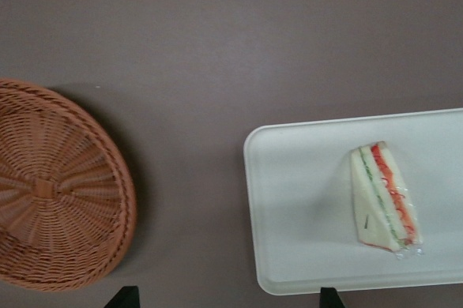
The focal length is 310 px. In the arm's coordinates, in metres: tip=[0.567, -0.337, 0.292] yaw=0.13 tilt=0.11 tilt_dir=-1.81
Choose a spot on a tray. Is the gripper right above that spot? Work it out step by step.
Tray: pixel (293, 212)
Spot straight below the gripper: (253, 176)
Error right in the image: about 0.059 m
Error up in the image: about -0.055 m
Image right, in the arm's axes = (cos(yaw), sin(yaw)) = (cos(0.13), sin(0.13)) = (0.992, 0.130)
Image up, in the arm's axes = (-sin(yaw), cos(yaw)) = (-0.130, 0.992)
Move = error right * image right + error up * image up = 0.059 * (0.992, 0.130) + (-0.055) * (-0.130, 0.992) = (0.066, -0.047) m
Goal = tip + move = (0.567, -0.337) + (0.066, -0.047) = (0.633, -0.384) m
Length of the move = sqrt(0.066^2 + (-0.047)^2) = 0.081 m
Lined up (within 0.02 m)? 0.081 >= 0.02, so no
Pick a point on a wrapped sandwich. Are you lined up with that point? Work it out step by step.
Wrapped sandwich: pixel (385, 196)
Spot straight below the gripper: (253, 176)
Error right in the image: about 0.163 m
Error up in the image: about -0.010 m
Image right, in the arm's axes = (cos(yaw), sin(yaw)) = (cos(0.13), sin(0.13)) = (0.992, 0.130)
Image up, in the arm's axes = (-sin(yaw), cos(yaw)) = (-0.130, 0.992)
Move = error right * image right + error up * image up = 0.163 * (0.992, 0.130) + (-0.010) * (-0.130, 0.992) = (0.163, 0.011) m
Goal = tip + move = (0.567, -0.337) + (0.163, 0.011) = (0.730, -0.326) m
Length of the move = sqrt(0.163^2 + 0.011^2) = 0.163 m
Lined up (within 0.02 m)? 0.163 >= 0.02, so no
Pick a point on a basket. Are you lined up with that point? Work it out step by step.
Basket: pixel (56, 204)
Spot straight below the gripper: (253, 176)
Error right in the image: about -0.291 m
Error up in the image: about -0.041 m
Image right, in the arm's axes = (cos(yaw), sin(yaw)) = (cos(0.13), sin(0.13)) = (0.992, 0.130)
Image up, in the arm's axes = (-sin(yaw), cos(yaw)) = (-0.130, 0.992)
Move = error right * image right + error up * image up = -0.291 * (0.992, 0.130) + (-0.041) * (-0.130, 0.992) = (-0.283, -0.079) m
Goal = tip + move = (0.567, -0.337) + (-0.283, -0.079) = (0.284, -0.416) m
Length of the move = sqrt((-0.283)^2 + (-0.079)^2) = 0.294 m
Lined up (within 0.02 m)? 0.294 >= 0.02, so no
